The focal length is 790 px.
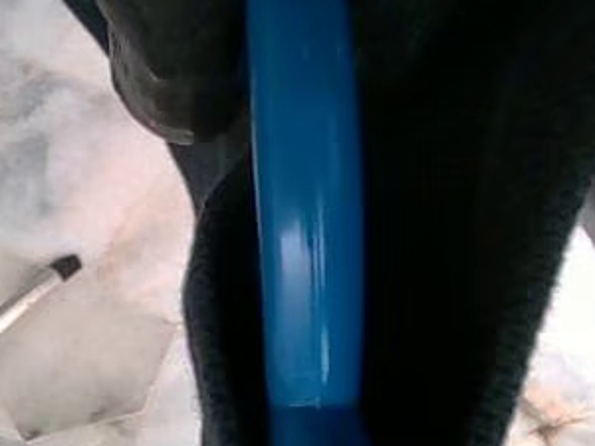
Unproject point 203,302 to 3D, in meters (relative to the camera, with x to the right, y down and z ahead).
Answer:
(-0.010, 0.008, 0.080)

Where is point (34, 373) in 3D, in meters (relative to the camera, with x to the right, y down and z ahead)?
(-0.364, 0.209, 1.072)

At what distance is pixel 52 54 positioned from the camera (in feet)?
2.78

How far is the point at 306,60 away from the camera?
0.06m

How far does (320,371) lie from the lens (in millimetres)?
70

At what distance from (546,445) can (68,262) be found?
0.66 metres

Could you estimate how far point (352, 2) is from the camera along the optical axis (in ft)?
0.22

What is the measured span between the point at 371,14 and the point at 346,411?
0.04 metres

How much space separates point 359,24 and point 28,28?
844 millimetres

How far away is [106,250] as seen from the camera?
3.175 feet

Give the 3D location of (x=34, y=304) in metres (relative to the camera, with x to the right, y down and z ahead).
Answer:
(-0.345, 0.107, 1.014)

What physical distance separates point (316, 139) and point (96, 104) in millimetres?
851

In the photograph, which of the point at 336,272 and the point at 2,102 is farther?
the point at 2,102

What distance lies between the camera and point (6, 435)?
3.721ft

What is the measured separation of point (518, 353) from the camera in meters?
0.08

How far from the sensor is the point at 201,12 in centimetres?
6.6

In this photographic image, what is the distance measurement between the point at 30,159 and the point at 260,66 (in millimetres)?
907

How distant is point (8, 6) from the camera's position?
82.4cm

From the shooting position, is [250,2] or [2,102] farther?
[2,102]

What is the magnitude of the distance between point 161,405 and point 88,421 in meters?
0.12

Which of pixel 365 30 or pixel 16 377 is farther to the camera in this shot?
pixel 16 377
